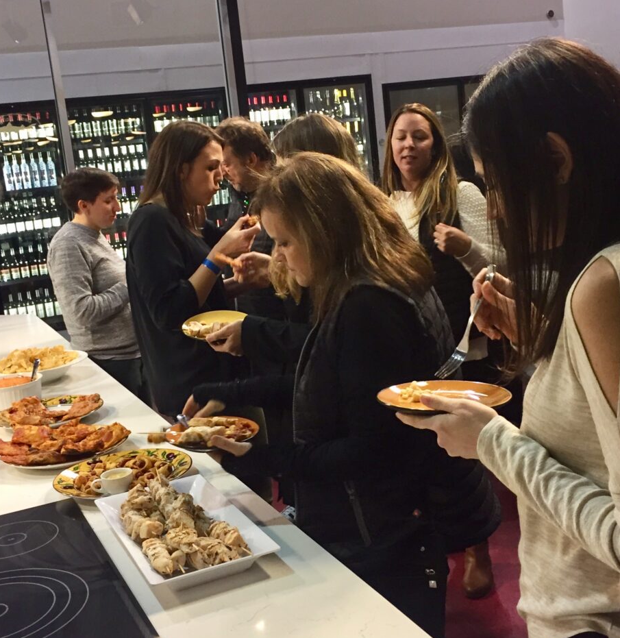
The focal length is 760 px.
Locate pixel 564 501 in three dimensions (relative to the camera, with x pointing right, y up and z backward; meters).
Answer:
(0.31, -0.22, -0.93)

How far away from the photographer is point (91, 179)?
11.4 ft

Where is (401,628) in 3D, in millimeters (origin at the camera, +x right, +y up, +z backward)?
(129, -438, -1079)

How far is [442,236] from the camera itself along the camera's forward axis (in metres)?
2.75

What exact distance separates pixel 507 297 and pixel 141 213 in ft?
4.40

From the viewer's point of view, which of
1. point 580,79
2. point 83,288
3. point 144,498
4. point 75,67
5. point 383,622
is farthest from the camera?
point 75,67

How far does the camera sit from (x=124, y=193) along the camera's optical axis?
5.65m

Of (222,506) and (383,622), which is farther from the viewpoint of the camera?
(222,506)

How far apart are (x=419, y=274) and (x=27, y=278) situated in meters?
4.52

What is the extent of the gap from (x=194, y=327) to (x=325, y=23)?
4.17 m

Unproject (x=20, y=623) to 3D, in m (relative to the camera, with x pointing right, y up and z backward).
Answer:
(-0.44, -0.47, -1.17)

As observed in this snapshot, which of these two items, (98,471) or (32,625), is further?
(98,471)

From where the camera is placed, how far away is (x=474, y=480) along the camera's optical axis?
1814 millimetres

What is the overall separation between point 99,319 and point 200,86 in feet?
9.25

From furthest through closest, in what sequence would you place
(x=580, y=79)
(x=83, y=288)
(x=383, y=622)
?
(x=83, y=288), (x=383, y=622), (x=580, y=79)

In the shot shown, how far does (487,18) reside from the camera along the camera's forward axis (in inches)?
248

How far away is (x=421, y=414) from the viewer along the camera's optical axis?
3.91ft

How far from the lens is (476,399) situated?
141cm

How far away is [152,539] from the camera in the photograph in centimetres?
127

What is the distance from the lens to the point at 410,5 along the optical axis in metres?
6.03

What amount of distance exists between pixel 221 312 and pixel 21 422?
0.71 meters

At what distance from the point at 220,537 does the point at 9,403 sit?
49.1 inches

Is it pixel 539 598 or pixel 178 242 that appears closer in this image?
pixel 539 598
